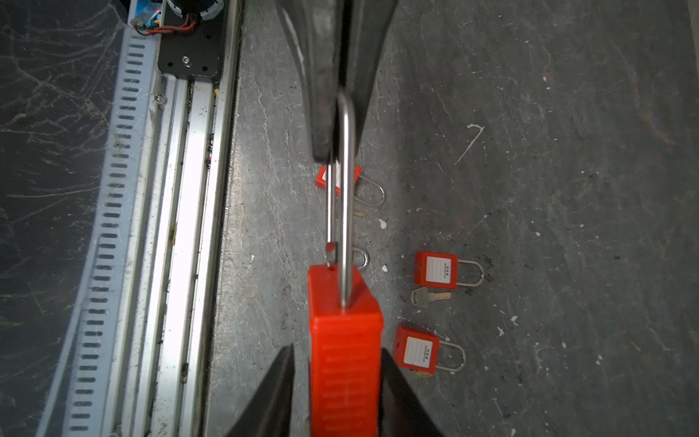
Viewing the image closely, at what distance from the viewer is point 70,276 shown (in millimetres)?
267

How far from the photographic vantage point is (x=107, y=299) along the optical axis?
0.882 feet

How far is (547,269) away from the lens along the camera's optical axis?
33.0cm

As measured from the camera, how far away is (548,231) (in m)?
0.34

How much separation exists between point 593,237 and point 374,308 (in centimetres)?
44.5

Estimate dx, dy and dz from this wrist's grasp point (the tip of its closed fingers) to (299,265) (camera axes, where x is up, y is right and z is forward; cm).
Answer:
(-0.3, -4.0, 20.2)

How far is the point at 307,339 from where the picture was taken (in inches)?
11.34

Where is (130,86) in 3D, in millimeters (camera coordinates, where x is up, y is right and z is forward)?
(148, -243, 295)

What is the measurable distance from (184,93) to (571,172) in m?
0.53

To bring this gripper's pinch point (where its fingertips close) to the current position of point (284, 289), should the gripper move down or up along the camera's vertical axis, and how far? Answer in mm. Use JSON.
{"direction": "down", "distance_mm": 28}

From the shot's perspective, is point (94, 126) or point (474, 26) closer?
point (94, 126)

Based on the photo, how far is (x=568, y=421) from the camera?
0.31 meters

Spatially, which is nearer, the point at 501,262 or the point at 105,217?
the point at 105,217

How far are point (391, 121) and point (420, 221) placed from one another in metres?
0.13

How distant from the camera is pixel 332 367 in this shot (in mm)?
67

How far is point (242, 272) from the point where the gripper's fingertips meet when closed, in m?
0.22

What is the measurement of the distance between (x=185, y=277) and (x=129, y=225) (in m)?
0.08

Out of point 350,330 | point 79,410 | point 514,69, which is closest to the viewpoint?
point 350,330

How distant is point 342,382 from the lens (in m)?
0.07

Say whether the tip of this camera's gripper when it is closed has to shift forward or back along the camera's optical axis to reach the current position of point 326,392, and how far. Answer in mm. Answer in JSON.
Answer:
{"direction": "back", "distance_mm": 26}

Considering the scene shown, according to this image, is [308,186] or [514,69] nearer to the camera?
[308,186]

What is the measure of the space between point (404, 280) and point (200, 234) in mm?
254

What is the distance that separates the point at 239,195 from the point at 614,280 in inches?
20.21

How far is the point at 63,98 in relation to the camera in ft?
0.94

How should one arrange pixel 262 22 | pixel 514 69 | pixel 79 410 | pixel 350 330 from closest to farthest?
pixel 350 330, pixel 79 410, pixel 262 22, pixel 514 69

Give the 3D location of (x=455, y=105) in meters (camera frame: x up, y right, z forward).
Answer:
(0.147, 0.169, 0.342)

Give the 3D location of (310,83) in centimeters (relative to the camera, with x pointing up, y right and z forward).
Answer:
(3.6, -0.7, 7.0)
